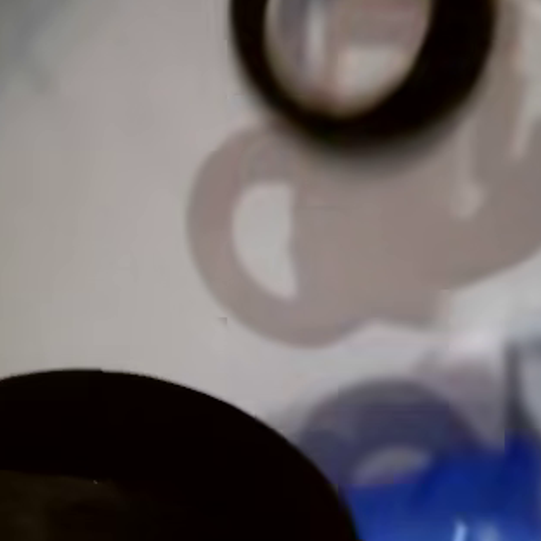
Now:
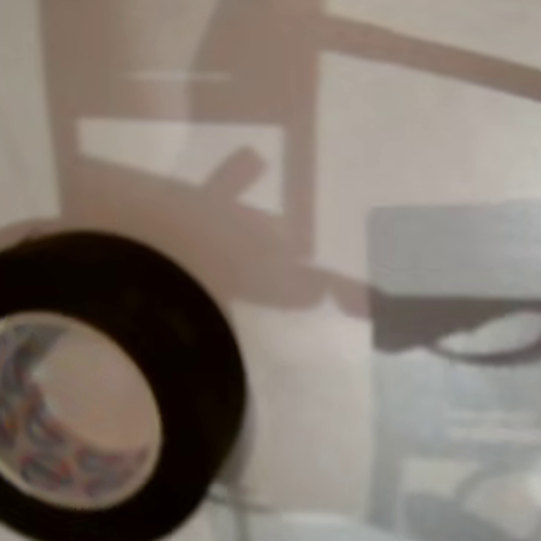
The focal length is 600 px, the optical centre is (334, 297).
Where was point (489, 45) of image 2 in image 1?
out of view
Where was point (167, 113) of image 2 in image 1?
out of view
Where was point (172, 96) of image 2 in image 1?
out of view
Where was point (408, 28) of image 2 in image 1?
out of view
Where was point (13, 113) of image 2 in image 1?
out of view
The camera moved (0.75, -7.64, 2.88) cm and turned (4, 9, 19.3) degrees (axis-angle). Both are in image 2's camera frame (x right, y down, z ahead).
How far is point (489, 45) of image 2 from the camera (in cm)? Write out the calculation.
Match in image 1: out of view, so can't triangulate
Depth by eye ≈ 10.2 cm
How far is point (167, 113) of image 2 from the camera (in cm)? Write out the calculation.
Match in image 1: out of view, so can't triangulate
Depth by eye ≈ 11.7 cm
